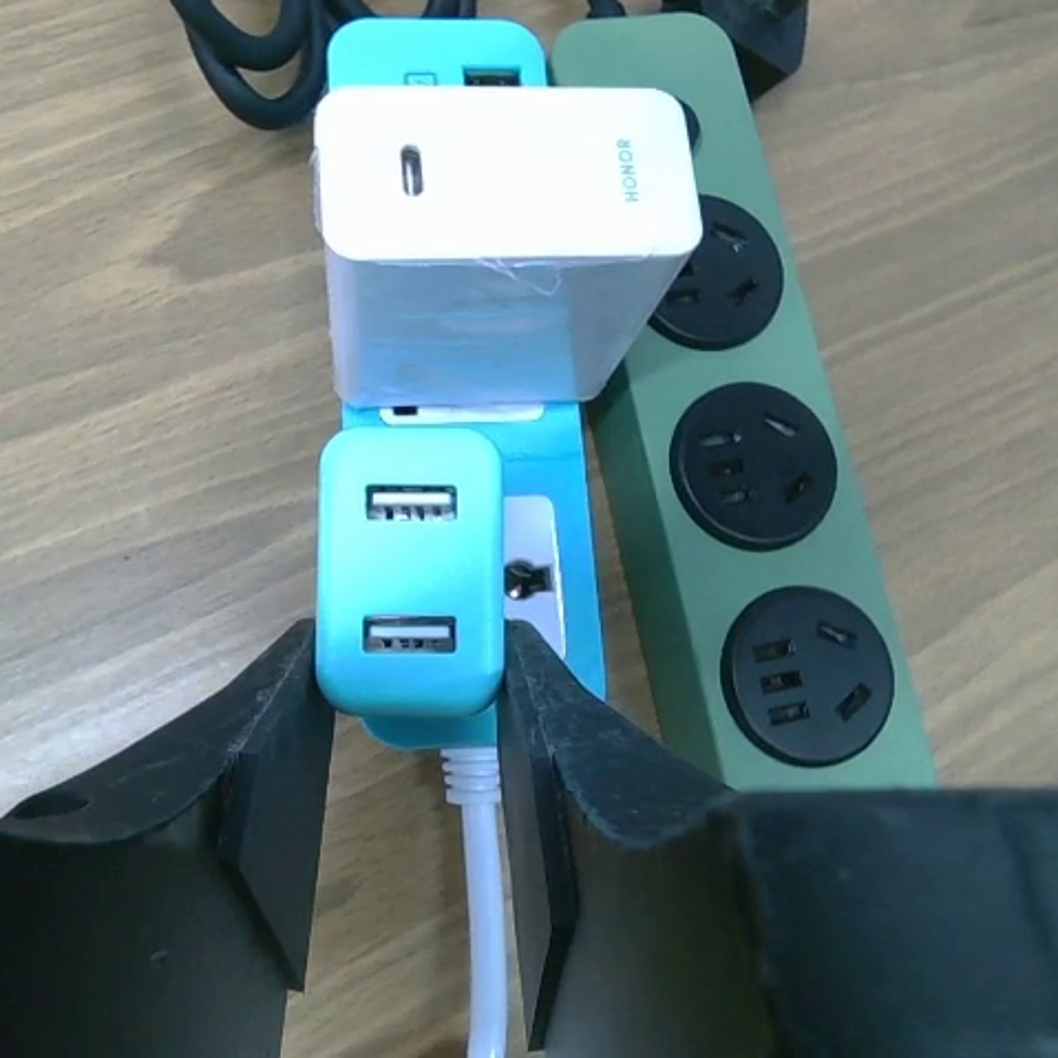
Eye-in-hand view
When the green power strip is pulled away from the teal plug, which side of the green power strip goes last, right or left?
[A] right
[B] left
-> B
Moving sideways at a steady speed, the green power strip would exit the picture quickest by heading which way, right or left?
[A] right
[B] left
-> A
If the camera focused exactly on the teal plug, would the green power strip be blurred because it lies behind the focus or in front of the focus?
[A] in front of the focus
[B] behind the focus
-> B
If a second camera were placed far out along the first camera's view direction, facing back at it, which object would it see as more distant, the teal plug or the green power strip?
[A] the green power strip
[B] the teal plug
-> B
